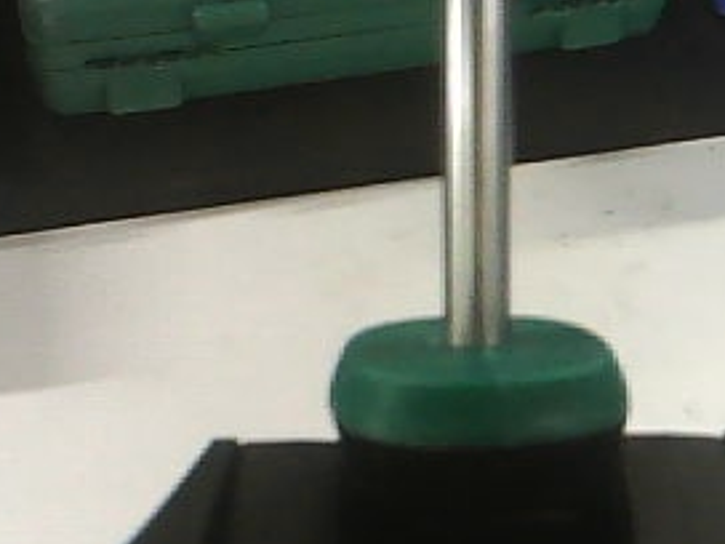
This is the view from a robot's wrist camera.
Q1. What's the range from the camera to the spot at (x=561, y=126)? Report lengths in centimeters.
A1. 71.8 centimeters

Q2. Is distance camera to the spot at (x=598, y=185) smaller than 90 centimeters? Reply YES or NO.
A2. YES

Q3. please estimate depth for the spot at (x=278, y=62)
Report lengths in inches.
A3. 26.4 inches

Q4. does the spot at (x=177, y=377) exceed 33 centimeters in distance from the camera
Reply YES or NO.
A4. YES

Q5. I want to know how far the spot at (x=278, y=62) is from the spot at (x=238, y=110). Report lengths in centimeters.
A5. 3.7 centimeters

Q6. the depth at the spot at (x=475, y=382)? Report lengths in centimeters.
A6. 10.7 centimeters

